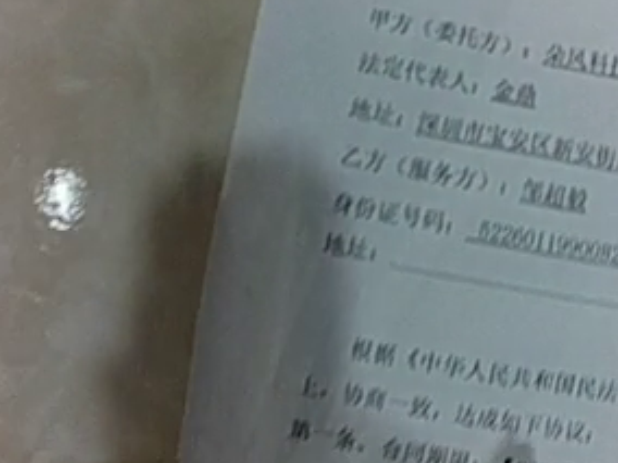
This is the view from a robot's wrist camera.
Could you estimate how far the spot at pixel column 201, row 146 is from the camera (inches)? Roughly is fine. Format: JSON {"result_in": 6}
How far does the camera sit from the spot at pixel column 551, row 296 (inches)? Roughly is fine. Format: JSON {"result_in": 5}
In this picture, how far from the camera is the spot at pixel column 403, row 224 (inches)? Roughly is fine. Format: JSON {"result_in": 6}
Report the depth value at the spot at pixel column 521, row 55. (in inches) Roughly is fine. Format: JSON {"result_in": 5}
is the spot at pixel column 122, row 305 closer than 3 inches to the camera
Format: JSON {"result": false}
